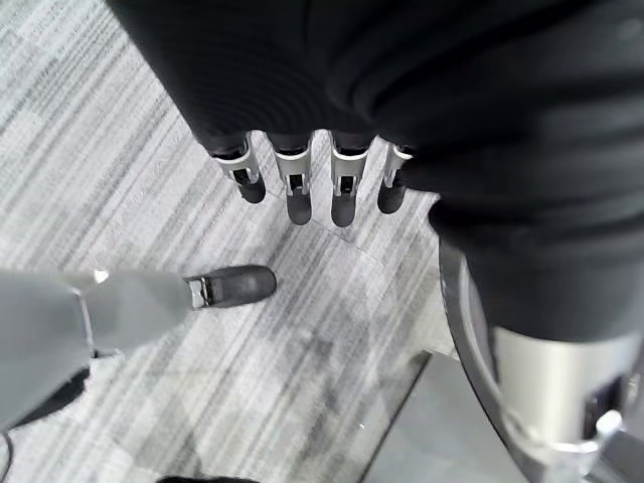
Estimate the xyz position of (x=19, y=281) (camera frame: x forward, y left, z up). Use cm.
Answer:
(16.4, 16.1, -1.1)

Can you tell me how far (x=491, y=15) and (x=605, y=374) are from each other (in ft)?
0.213

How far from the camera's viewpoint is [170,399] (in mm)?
493

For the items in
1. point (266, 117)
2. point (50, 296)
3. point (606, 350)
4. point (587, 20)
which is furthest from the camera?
point (50, 296)

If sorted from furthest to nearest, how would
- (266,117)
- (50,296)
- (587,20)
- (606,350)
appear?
(50,296) → (266,117) → (606,350) → (587,20)

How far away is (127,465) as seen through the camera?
0.489m

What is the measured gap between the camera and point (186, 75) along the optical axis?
70 millimetres

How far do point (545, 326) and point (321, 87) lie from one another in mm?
66

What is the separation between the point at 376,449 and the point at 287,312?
0.264 meters

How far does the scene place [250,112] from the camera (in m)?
0.082

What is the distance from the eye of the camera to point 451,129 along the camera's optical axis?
0.053 m

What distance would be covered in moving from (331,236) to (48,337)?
0.394m

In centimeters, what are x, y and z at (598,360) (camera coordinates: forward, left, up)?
(5.9, -5.0, -1.9)

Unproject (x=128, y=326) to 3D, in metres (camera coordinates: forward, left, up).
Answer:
(0.229, 0.145, -0.048)

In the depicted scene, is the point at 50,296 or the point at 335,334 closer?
the point at 50,296

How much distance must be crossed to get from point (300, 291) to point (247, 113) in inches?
17.46

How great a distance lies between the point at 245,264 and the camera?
1.658ft

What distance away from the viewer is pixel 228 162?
0.139 metres

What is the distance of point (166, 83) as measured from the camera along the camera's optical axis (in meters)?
0.076

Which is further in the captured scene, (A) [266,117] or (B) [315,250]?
(B) [315,250]

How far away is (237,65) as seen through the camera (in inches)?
2.61

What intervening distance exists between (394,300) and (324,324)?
128 millimetres

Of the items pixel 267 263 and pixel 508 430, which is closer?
pixel 508 430
